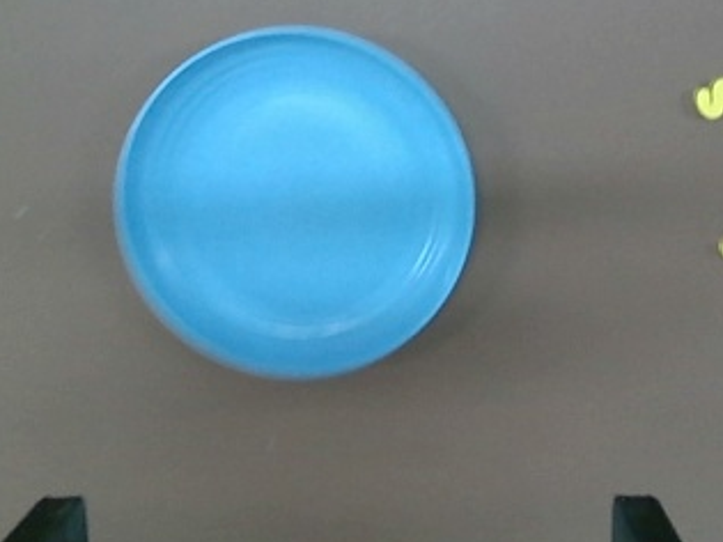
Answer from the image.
I'm trying to figure out if the point at (193, 439) or the point at (721, 95) is closer to the camera. Which?
=> The point at (721, 95).
Compute the depth of the point at (508, 377) in camera coordinates.
=> 54.2 centimeters.
Depth reading at the point at (37, 324)?
=> 54.2 centimeters.
Tell me how far into the scene the point at (648, 400) sits, measured from the camera.
=> 54.3 centimeters.
How much distance separates the camera from the point at (446, 230)?
=> 50.2 centimeters.
Could you estimate how far the point at (434, 127) is from the camera?
=> 48.4 centimeters.
